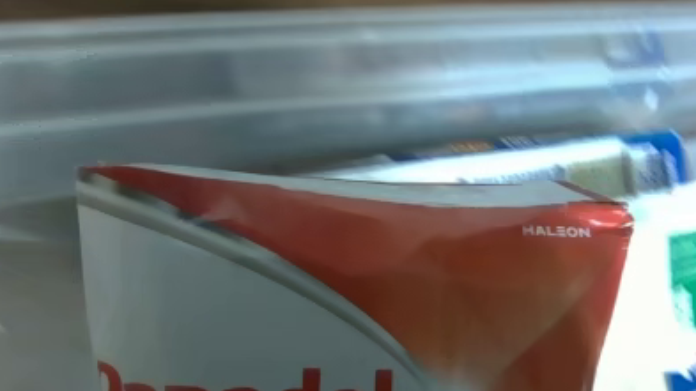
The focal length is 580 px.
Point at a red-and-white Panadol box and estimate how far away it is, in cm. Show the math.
Location: (349, 326)
Opposite edges: (98, 364), (594, 364)
Size in the image = 594 - 98 = 496 px
True size ~ 6.0 cm
Distance from the camera = focal length * true size / size in the image = 580 * 6.0 / 496 = 7.0 cm
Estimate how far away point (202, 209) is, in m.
0.065
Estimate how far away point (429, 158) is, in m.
0.185
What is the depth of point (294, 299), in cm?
6.6
